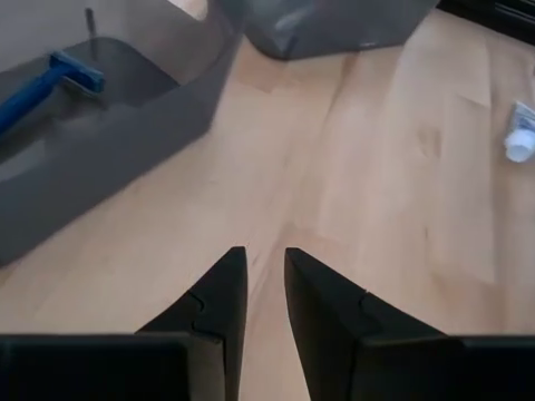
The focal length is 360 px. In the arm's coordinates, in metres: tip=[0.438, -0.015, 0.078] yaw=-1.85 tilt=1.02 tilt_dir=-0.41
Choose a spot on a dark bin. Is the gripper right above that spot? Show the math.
Dark bin: pixel (89, 140)
Where the gripper would land: (221, 344)
Offset right in the image ≈ -0.069 m
Offset up in the image ≈ 0.061 m
Image right, in the arm's axes = (cos(yaw), sin(yaw)) = (cos(-1.85), sin(-1.85)) = (-0.276, -0.961)
Image up, in the arm's axes = (-sin(yaw), cos(yaw)) = (0.961, -0.276)
Move = offset right × image right + offset up × image up = -0.069 × (-0.276, -0.961) + 0.061 × (0.961, -0.276) = (0.078, 0.049) m
New position = tip + move = (0.438, -0.015) + (0.078, 0.049) = (0.516, 0.034) m
Length of the move = √(0.078² + 0.049²) = 0.092 m
Lined up (within 0.02 m)? 0.092 ≥ 0.02, so no
